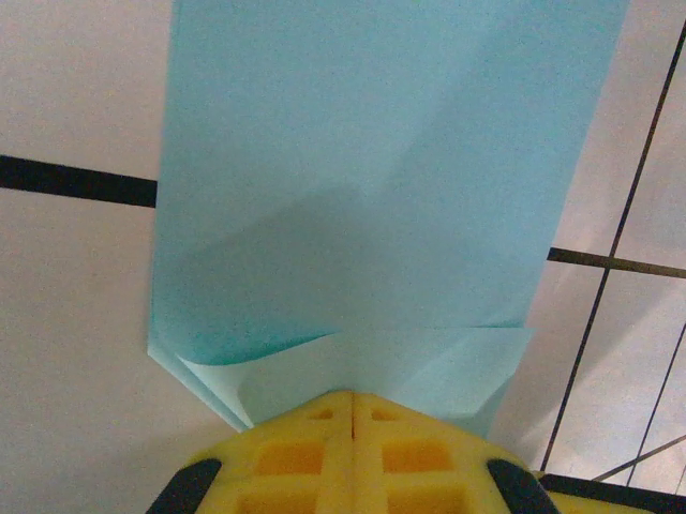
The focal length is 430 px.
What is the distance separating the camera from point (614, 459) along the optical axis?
20.1 centimetres

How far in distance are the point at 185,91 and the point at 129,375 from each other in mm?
45

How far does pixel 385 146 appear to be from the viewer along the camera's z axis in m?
0.082

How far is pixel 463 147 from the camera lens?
9.3 cm

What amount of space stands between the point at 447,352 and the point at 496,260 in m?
0.027

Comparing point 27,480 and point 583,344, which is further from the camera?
point 583,344

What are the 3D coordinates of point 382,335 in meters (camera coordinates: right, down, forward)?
(0.009, 0.017, 0.094)

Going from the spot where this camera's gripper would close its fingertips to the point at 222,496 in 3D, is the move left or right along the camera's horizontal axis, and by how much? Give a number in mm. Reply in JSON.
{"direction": "left", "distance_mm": 17}

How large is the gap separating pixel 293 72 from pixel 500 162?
0.057 metres

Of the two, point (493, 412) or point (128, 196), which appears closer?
point (128, 196)

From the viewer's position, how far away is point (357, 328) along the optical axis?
0.090 metres

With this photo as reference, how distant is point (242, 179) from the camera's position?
0.069 m

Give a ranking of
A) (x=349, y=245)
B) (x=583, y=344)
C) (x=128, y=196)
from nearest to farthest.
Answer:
1. (x=128, y=196)
2. (x=349, y=245)
3. (x=583, y=344)

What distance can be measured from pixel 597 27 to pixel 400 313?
0.296 ft

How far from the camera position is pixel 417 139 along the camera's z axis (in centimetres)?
8.6

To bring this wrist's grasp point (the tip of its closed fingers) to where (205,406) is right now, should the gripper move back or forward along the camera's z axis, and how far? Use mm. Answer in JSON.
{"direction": "back", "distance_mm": 18}

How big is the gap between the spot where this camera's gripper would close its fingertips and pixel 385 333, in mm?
20

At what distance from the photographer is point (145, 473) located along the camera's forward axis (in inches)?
2.86

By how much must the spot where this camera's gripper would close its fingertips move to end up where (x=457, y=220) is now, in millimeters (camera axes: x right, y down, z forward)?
(25, -43, 5)

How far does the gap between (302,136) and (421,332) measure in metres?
0.054

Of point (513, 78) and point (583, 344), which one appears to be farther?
point (583, 344)

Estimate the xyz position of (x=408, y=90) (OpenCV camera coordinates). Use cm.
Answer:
(1.3, -3.3, 8.2)

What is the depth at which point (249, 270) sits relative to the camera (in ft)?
0.240

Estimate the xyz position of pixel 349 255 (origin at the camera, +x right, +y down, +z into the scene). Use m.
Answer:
(0.002, -0.001, 0.084)

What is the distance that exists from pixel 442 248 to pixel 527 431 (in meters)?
0.088

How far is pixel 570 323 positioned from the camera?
0.142 meters

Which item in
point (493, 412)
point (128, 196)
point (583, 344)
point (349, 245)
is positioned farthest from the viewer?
point (583, 344)
